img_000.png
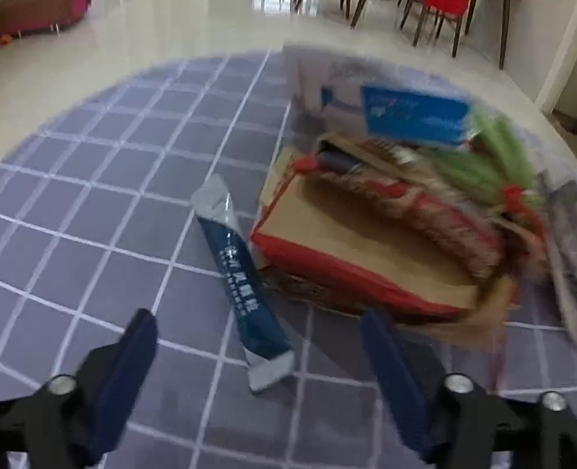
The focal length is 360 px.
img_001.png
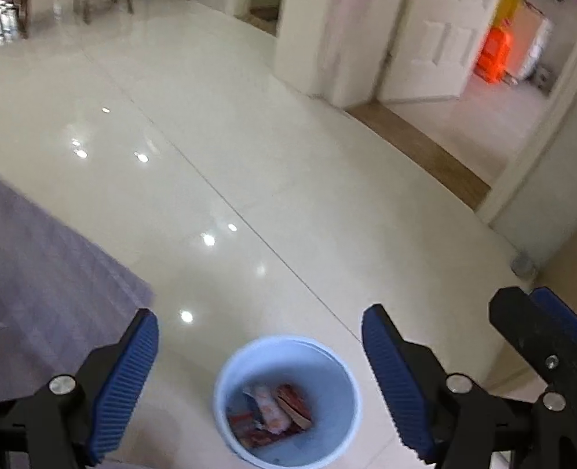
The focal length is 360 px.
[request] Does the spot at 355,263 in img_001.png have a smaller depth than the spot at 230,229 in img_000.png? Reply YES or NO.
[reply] NO.
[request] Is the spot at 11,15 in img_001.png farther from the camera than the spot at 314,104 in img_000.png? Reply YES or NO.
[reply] YES.
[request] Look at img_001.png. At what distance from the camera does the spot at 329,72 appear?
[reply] ~1.544 m.
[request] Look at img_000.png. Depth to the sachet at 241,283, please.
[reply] ~0.164 m.
